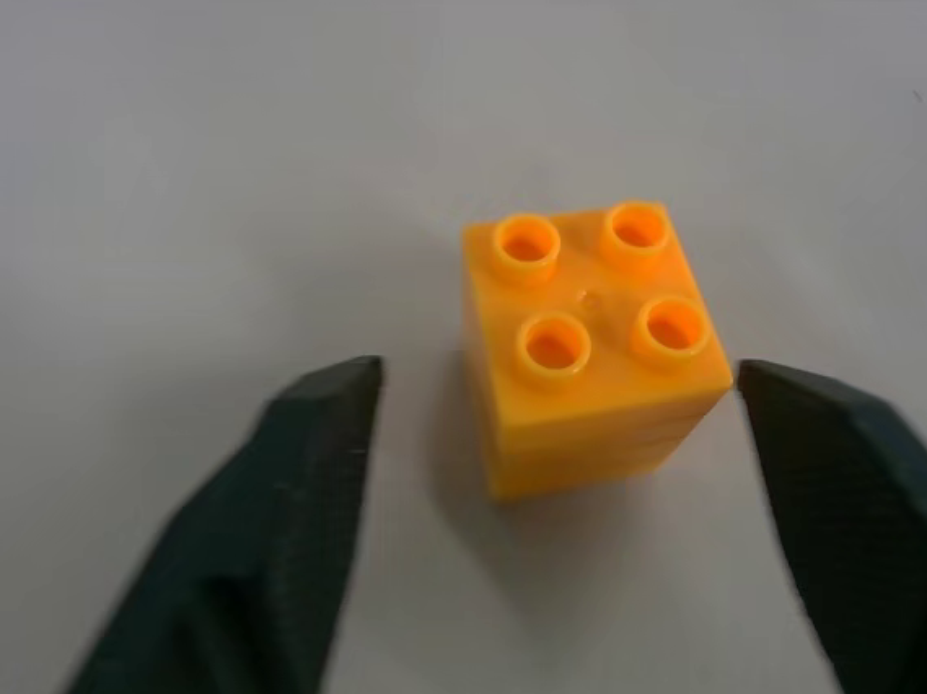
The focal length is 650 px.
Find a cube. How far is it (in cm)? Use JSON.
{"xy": [590, 342], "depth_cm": 9.4}
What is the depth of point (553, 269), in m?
0.10
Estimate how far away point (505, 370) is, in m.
0.09
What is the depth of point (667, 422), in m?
0.10
